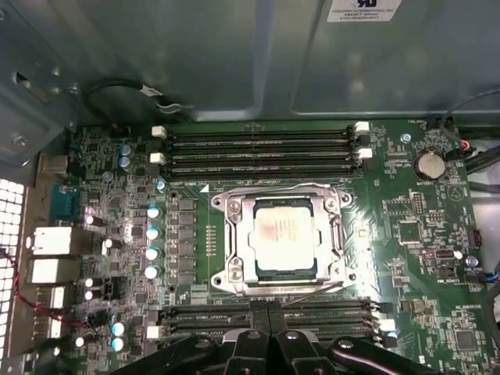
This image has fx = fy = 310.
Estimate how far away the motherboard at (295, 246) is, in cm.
20.9
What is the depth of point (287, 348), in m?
0.101
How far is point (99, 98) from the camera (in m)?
0.198
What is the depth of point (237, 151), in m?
0.233
